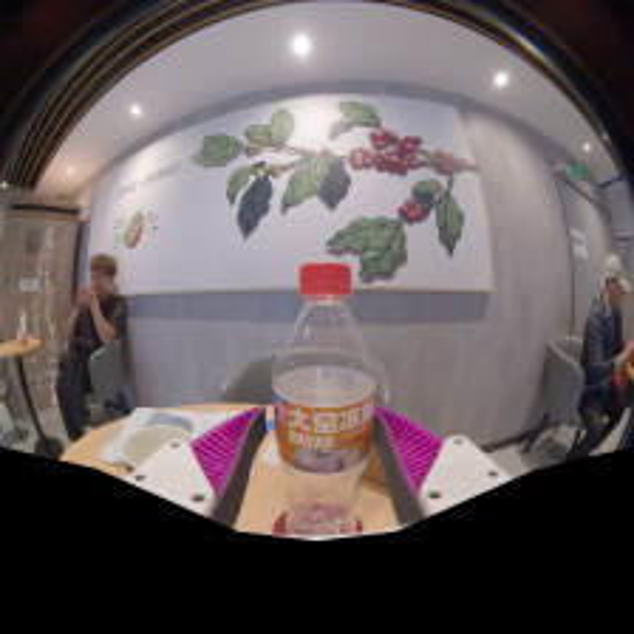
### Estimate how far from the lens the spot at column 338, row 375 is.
4.7 inches

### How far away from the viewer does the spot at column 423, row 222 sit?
42.0 inches

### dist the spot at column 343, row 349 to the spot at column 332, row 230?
42.5 inches

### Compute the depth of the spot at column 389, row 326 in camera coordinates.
45.5 inches

